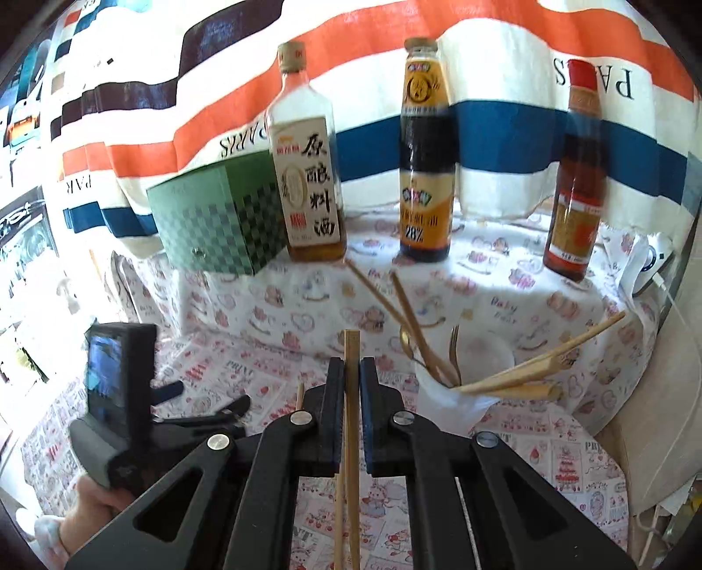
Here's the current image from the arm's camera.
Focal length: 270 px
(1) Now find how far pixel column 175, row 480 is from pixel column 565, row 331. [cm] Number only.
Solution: 34.6
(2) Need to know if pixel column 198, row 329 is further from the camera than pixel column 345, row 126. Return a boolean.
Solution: true
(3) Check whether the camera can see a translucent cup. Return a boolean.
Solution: true
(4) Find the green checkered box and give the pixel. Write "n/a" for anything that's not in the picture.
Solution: column 215, row 215
